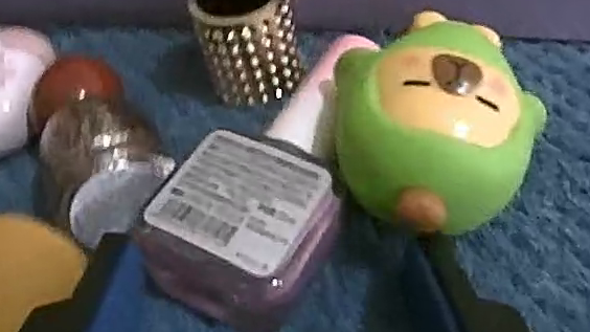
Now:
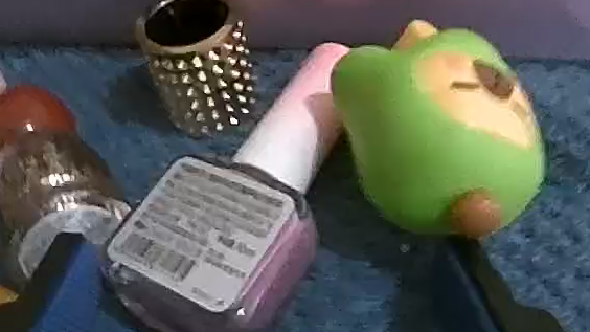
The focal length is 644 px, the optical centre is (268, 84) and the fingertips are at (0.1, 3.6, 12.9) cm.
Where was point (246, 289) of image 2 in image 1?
[289, 254]
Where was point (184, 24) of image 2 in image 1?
out of view
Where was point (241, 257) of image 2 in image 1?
[282, 224]
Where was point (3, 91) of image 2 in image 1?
[55, 61]
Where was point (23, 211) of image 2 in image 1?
[75, 168]
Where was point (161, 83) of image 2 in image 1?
[210, 54]
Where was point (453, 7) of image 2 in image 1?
out of view
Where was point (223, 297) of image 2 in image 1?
[267, 262]
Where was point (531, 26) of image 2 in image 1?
[564, 6]
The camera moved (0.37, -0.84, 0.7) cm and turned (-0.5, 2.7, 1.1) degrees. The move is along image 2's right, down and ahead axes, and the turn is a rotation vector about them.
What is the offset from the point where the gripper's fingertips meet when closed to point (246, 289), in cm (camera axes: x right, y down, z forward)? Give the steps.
Match in image 1: (289, 254)
Lens distortion: too large to triangulate
Depth ≈ 11.1 cm
Right of the camera ≈ -0.4 cm
Down from the camera ≈ 3.7 cm
From the fingertips = (right, down, depth) - fingertips = (-0.4, 3.7, 11.1) - (0.1, 3.6, 12.9) = (-0.5, 0.1, -1.8) cm
Between the fingers? yes
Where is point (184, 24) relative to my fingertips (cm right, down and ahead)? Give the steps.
Match in image 1: out of view, so can't triangulate
Depth ≈ 16.3 cm
Right of the camera = (x - centre x) × depth / focal length = (184 - 268) × 16.3 / 644 = -2.1 cm
Down from the camera = (y - centre y) × depth / focal length = (24 - 84) × 16.3 / 644 = -1.5 cm
From the fingertips = (right, down, depth) - fingertips = (-2.1, -1.5, 16.3) - (0.1, 3.6, 12.9) = (-2.2, -5.1, 3.4) cm
Between the fingers? no
